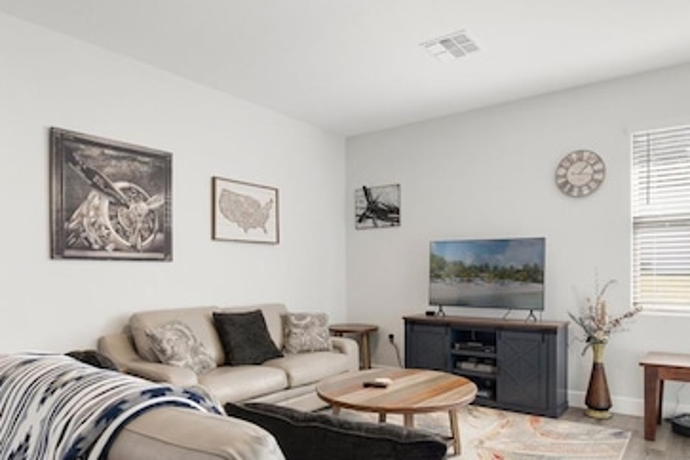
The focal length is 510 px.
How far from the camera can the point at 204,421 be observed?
0.95m

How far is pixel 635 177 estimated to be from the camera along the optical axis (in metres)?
3.96

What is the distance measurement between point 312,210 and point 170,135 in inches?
67.0

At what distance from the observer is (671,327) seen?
3.65m

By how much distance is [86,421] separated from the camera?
1.04 metres

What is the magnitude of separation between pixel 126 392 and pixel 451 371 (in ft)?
11.7

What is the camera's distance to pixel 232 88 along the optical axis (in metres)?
4.38

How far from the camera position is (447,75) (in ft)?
13.2

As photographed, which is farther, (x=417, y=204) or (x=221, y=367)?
(x=417, y=204)

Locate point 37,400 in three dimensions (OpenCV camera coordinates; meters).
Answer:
(-0.74, 0.41, 1.21)

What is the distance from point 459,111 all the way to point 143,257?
3087 millimetres

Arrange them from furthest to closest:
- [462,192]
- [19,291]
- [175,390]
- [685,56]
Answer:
[462,192], [685,56], [19,291], [175,390]

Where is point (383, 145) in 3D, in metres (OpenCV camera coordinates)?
(0.42, -0.87, 5.49)

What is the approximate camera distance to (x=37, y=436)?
3.71 ft

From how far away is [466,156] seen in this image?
486 centimetres

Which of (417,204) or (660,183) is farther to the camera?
(417,204)

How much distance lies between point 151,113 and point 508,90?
9.29 ft

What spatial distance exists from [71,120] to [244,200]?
1.48 meters

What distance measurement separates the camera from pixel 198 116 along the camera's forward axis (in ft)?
13.9

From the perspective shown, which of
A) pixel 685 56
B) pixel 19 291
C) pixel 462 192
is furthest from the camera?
pixel 462 192

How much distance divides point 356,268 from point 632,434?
3110mm

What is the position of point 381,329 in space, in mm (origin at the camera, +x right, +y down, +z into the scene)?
(394, 1078, 5288)

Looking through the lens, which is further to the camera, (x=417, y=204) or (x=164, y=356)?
(x=417, y=204)
